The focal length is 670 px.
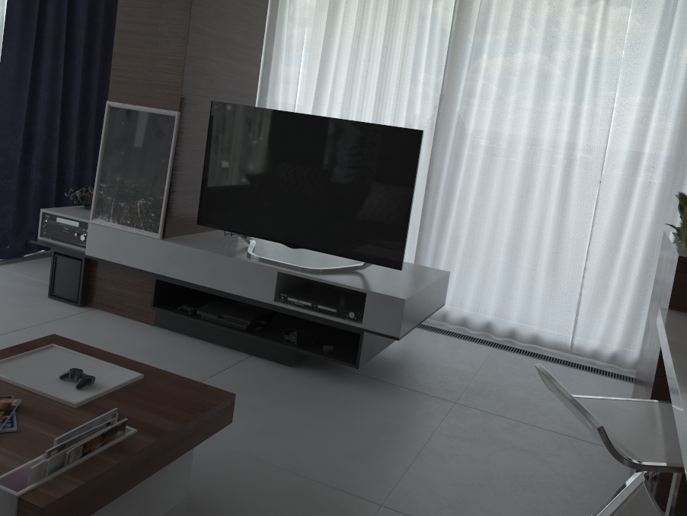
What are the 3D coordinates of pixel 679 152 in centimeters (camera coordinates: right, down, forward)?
(199, -63, 396)

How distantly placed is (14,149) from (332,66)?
231cm

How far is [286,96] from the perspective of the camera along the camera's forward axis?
4981 millimetres

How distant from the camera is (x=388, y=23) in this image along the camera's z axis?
179 inches

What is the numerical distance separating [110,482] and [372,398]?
1.70 metres

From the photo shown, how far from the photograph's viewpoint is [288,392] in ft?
10.5

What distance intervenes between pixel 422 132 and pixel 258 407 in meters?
1.48

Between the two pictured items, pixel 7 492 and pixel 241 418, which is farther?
pixel 241 418

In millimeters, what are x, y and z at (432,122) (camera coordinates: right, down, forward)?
(618, -934, 4576)

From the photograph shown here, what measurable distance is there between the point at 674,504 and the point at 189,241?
2647 millimetres

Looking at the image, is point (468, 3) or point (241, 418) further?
point (468, 3)

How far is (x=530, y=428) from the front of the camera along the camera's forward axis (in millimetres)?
3204

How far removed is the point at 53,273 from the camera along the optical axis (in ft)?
13.1

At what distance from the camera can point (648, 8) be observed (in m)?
3.94

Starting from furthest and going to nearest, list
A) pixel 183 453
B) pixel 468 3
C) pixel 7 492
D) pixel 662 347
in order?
pixel 468 3 > pixel 662 347 > pixel 183 453 > pixel 7 492

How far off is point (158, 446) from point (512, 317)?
3100 millimetres

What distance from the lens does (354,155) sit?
3386 mm

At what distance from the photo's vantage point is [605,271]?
4226 mm

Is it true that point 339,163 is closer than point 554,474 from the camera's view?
No

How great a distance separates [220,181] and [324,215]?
0.65m

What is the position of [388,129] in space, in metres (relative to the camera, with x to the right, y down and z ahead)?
(0.23, -0.64, 3.30)

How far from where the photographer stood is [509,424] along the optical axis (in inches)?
127

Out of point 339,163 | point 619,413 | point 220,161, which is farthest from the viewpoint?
point 220,161
